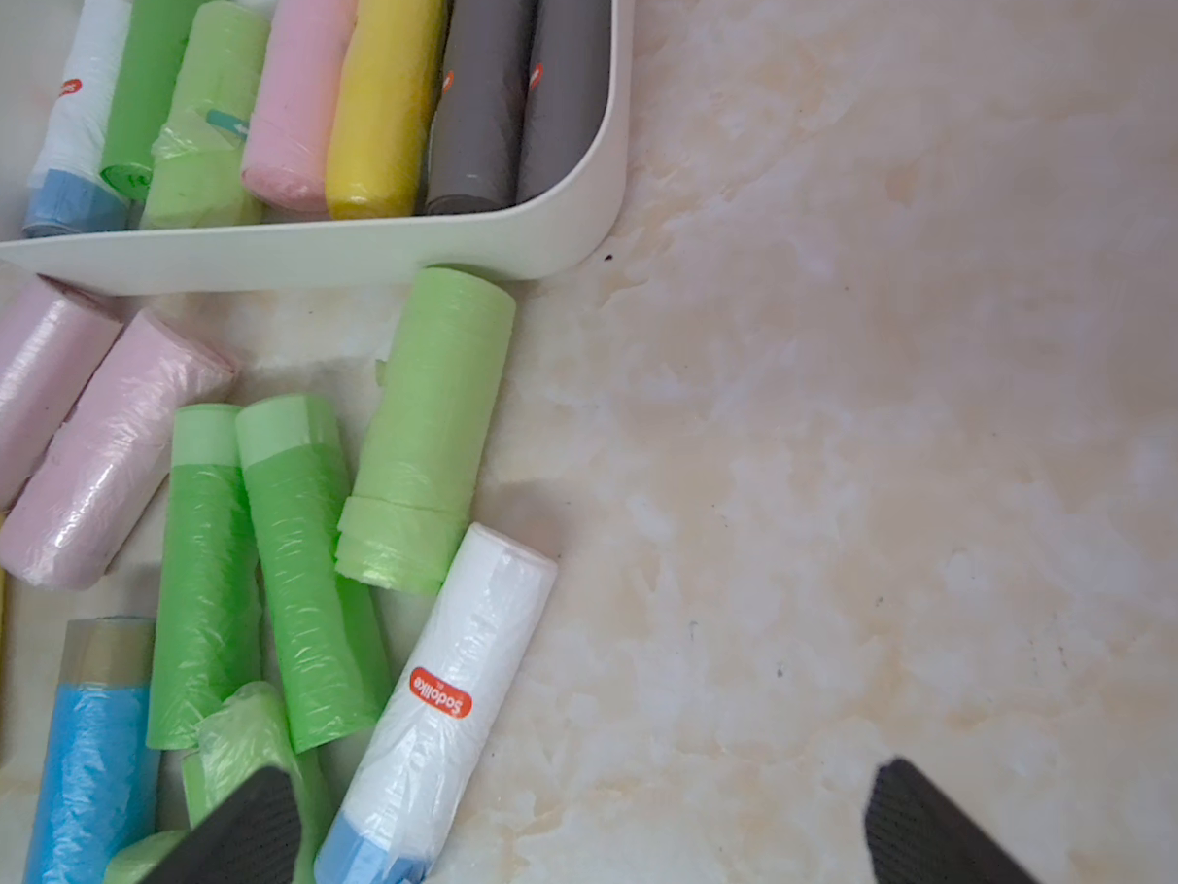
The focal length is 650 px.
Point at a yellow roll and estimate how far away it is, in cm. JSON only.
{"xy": [394, 57], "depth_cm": 32.6}
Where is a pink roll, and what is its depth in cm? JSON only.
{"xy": [95, 479], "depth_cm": 31.8}
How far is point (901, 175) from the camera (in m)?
0.309
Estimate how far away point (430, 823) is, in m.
0.254
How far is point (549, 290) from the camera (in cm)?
33.5
